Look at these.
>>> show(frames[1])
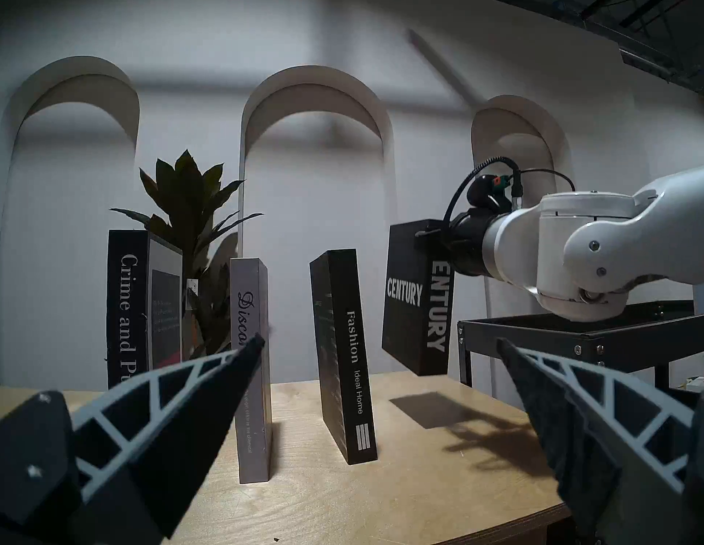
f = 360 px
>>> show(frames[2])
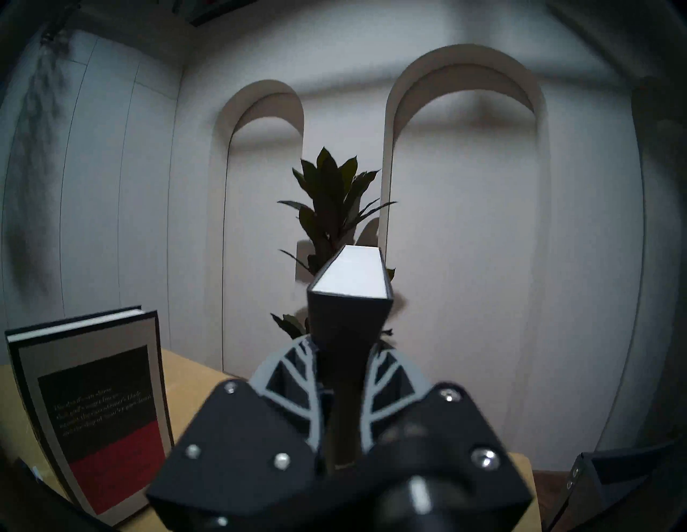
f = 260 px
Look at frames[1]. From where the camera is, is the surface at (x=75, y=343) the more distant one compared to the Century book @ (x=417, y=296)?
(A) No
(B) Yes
(B)
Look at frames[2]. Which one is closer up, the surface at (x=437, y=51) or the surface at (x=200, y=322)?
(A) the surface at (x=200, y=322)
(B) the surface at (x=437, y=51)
(B)
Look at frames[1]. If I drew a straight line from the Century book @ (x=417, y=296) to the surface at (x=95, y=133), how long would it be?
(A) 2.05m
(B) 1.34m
(A)
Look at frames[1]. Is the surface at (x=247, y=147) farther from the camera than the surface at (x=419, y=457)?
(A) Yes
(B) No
(A)
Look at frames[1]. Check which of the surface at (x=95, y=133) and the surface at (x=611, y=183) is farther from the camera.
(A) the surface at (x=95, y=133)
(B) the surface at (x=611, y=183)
(B)
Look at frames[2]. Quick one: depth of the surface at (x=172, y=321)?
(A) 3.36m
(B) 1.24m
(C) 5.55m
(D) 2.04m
(D)
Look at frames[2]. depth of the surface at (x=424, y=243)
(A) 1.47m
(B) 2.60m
(A)
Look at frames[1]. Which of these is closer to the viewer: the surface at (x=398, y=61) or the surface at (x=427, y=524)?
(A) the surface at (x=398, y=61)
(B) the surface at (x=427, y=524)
(B)
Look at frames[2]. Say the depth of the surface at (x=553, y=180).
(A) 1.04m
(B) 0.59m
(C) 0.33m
(A)
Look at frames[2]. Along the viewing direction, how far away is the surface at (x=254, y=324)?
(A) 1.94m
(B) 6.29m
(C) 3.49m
(A)
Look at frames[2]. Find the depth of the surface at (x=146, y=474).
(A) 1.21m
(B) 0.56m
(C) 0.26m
(C)
